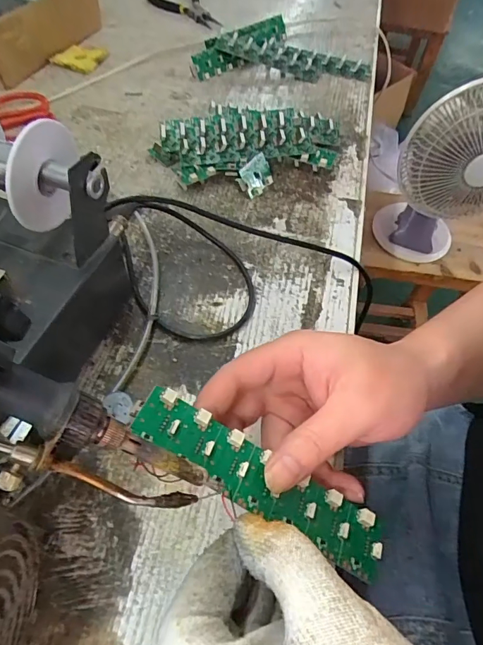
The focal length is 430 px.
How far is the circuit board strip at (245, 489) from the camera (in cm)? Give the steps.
Edge pixels: (139, 406), (380, 556)
True span ~ 14.0 cm
Span in pixels = sqrt((380 - 139)**2 + (556 - 406)**2) = 284 px
Depth = focal length * true span / span in pixels = 430 * 14.0 / 284 = 21.2 cm
